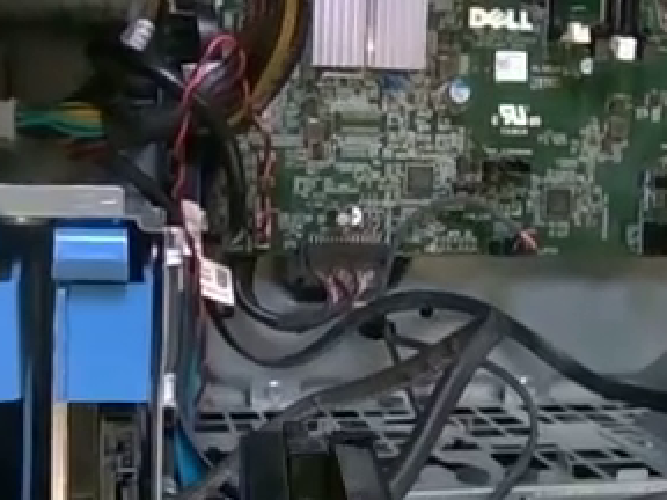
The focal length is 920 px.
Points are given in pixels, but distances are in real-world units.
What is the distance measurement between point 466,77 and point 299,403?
143 millimetres

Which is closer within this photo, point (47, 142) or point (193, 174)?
point (47, 142)

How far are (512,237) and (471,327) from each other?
0.041 meters

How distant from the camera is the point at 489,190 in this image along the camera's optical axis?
0.368 m

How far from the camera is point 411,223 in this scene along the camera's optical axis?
361 millimetres

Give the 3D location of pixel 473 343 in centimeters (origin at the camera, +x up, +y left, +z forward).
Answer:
(-3.8, -5.6, 38.5)

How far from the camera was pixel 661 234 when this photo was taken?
0.383 meters

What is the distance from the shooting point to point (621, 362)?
15.95 inches

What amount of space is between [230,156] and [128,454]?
0.098m

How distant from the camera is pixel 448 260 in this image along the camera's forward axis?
1.238 ft

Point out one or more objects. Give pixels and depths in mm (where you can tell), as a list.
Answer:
- black disk wire (420, 362)
- perforated metal cage (605, 443): 338 mm

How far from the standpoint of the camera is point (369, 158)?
35.3 cm

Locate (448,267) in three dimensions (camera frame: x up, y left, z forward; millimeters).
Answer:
(-7, -45, 378)

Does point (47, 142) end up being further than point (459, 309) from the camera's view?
No

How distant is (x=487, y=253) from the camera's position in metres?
0.371

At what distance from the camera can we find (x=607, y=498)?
297 millimetres

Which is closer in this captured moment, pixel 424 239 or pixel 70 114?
pixel 70 114

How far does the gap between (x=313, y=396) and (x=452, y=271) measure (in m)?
0.075
